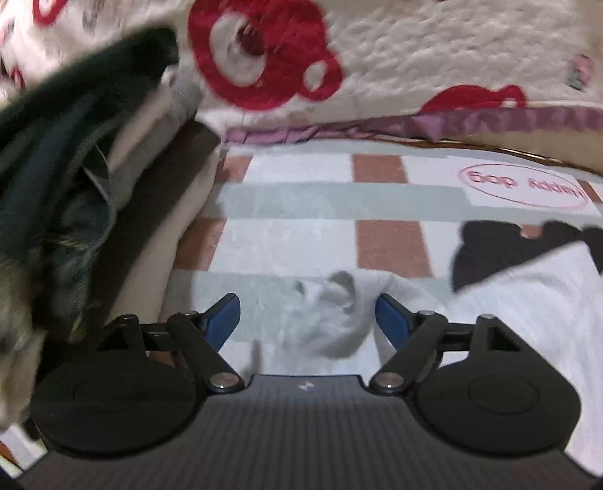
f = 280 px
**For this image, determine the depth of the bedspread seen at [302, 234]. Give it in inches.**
around 9.6 inches

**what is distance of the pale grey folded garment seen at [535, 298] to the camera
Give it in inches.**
around 8.3 inches

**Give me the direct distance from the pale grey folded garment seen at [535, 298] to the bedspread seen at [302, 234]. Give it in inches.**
around 10.0 inches

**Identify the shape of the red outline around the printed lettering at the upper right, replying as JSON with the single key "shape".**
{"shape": "oval"}

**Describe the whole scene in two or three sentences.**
A black gripper with blue fingertip pads reaches over a checked sheet in white, grey and brown, where a crumpled white cloth lies. A stack of folded fabric items in dark and pale colours stands on the left. Behind them is a white quilted cover with red printed designs and a purple ruffled edge.

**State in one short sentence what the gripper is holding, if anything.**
The gripper's jaws are open and it isn't holding anything.

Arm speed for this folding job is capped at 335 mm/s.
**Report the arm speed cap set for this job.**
335 mm/s

